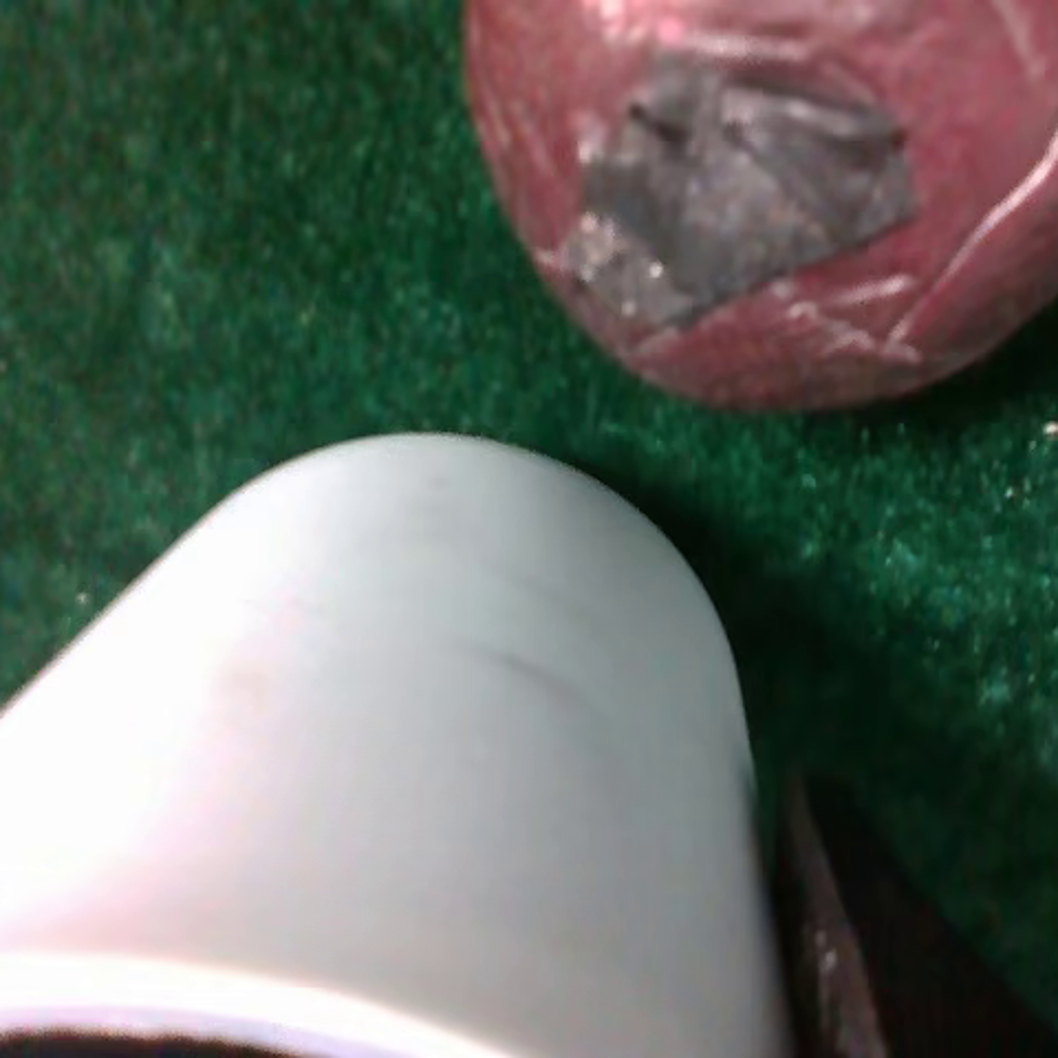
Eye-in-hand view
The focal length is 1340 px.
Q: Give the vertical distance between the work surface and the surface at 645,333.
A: 0.047 metres
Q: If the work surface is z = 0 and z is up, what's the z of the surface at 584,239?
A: 0.050 metres
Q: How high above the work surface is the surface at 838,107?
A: 0.053 metres
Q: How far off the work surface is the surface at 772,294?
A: 0.050 metres
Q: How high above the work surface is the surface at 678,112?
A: 0.053 metres
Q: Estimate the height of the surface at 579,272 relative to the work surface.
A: 0.049 metres
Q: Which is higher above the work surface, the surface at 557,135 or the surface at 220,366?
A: the surface at 557,135
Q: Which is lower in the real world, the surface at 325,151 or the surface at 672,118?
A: the surface at 325,151
